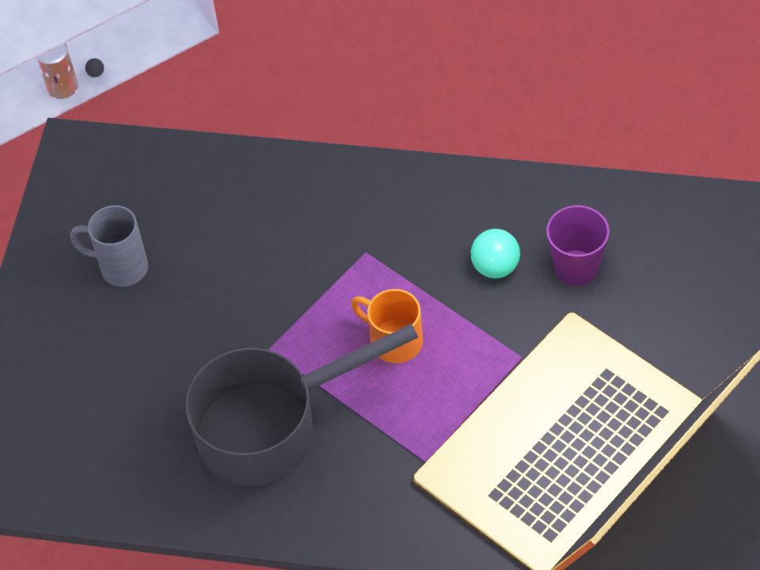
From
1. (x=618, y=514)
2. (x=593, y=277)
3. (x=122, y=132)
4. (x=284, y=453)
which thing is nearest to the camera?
(x=618, y=514)

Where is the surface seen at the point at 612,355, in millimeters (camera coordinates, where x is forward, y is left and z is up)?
(2813, -331, -100)

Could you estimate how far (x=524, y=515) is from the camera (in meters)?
2.68

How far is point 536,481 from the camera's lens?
270.9cm

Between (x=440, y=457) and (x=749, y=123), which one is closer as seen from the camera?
(x=440, y=457)

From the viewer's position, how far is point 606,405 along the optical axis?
2768 mm

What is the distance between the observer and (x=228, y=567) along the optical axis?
3.49 m

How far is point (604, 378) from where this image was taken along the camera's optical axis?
2791 mm

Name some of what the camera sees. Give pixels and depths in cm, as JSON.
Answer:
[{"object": "laptop", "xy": [565, 445], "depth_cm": 273.6}, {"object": "ball", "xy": [495, 253], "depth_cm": 285.6}]

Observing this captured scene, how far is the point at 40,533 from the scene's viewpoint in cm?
272.7

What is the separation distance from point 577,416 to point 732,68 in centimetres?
149.2

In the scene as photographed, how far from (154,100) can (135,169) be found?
1045 millimetres

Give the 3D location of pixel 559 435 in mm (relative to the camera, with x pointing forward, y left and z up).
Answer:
(2747, -249, -209)

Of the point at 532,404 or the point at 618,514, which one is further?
the point at 532,404

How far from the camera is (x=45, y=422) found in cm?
282.0

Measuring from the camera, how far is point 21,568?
11.515ft

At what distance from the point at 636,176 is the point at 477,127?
1.03m

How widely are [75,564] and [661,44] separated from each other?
5.267 ft
